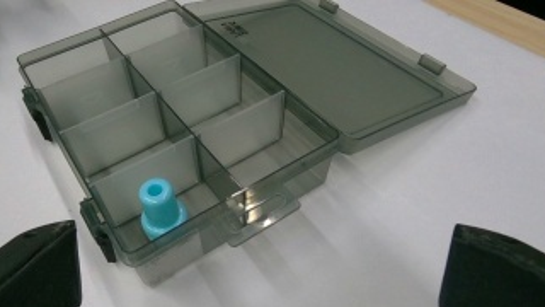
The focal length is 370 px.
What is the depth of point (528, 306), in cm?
6.8
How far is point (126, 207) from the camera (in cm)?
21.3
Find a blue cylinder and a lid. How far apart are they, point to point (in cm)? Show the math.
Blue cylinder: pixel (164, 215), depth ≈ 19.1 cm
Lid: pixel (377, 87), depth ≈ 27.7 cm
Offset in the image plane ≈ 17.4 cm
Depth offset = 27.7 - 19.1 = 8.6 cm
Total distance = sqrt(offset in the image plane^2 + depth offset^2) = sqrt(17.4^2 + 8.6^2) = 19.4 cm
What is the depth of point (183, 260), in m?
0.196
